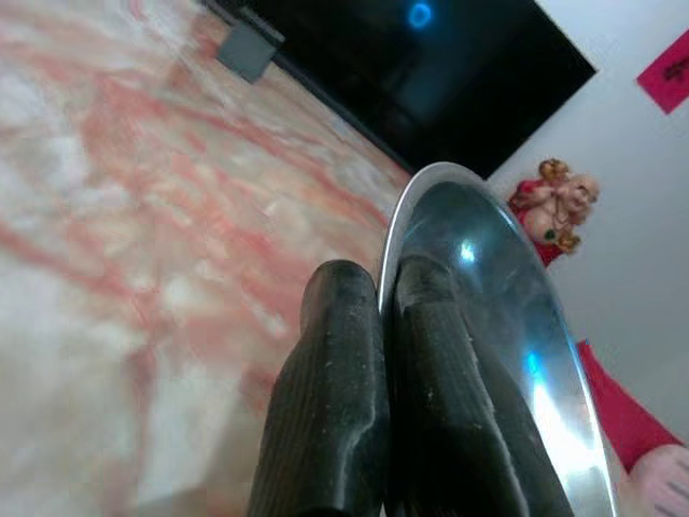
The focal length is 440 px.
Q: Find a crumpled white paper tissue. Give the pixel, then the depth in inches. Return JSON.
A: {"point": null, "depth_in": null}
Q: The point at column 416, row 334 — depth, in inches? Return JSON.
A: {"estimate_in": 2.8}
